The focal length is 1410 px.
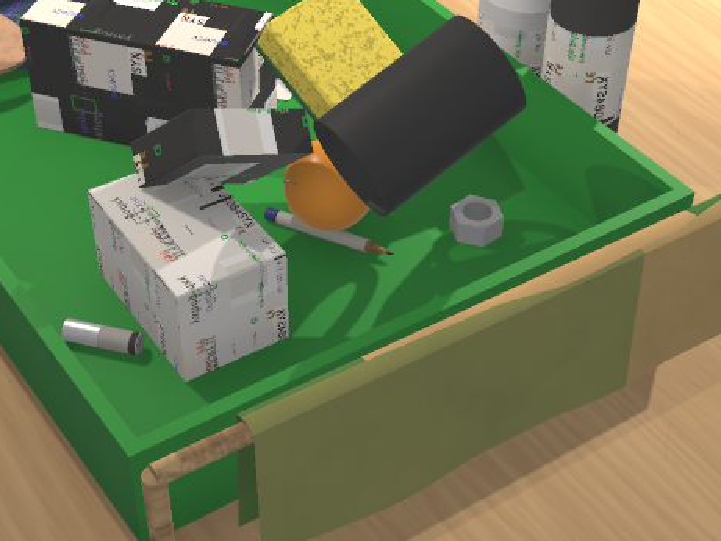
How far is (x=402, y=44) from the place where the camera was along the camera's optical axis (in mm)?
1106

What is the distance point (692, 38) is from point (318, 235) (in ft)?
1.323

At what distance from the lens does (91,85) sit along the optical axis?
3.319 feet

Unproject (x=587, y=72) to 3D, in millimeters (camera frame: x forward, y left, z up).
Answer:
(971, -156, 136)

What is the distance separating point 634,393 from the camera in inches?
33.93

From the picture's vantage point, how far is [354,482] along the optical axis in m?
0.616

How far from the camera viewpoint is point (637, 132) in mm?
1067

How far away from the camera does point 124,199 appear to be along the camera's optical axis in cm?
87.9

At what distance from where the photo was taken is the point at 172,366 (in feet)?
2.852

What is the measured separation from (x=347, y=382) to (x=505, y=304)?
3.31 inches

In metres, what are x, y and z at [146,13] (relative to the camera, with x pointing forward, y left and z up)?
(1.002, 0.151, 0.182)

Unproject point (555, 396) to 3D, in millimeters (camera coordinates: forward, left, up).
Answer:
(671, -94, -60)

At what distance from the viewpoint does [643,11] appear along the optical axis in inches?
47.12

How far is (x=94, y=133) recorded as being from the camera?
1041 millimetres
